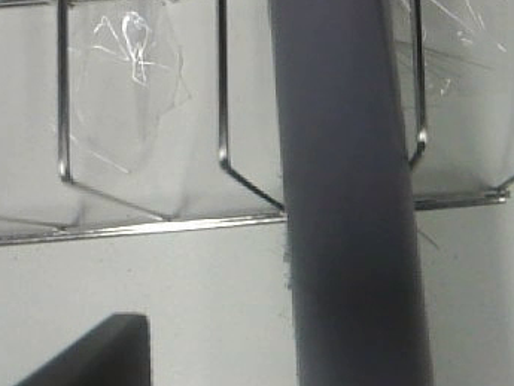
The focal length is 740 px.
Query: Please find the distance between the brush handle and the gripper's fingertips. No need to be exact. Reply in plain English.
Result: 0.05 meters in a straight line.
